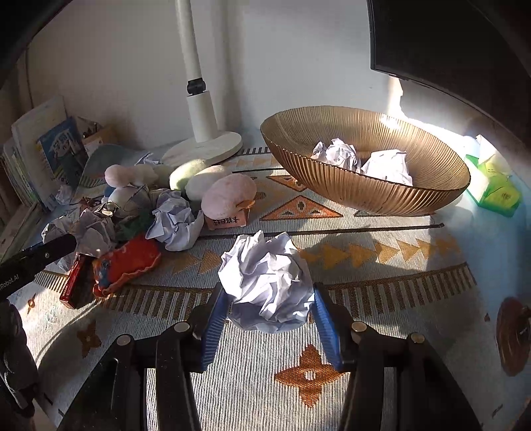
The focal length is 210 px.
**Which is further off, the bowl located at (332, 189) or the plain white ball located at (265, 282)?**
bowl

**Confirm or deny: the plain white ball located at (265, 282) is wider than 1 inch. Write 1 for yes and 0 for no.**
1

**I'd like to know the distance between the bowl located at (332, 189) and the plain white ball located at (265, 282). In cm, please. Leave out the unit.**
9.6

